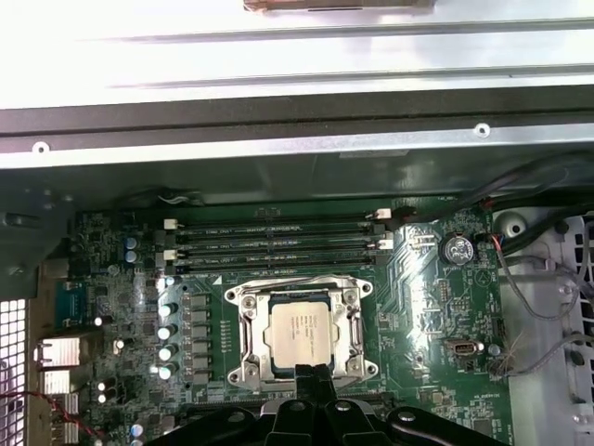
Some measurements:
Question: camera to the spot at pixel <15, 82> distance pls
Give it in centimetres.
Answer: 27.7 centimetres

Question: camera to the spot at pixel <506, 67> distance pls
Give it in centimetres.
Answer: 29.1 centimetres

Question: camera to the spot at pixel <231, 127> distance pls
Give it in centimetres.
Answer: 11.3 centimetres

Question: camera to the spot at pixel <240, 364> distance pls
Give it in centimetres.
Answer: 24.5 centimetres

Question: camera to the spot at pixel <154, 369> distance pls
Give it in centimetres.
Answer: 24.8 centimetres

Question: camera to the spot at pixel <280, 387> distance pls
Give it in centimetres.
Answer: 24.6 centimetres

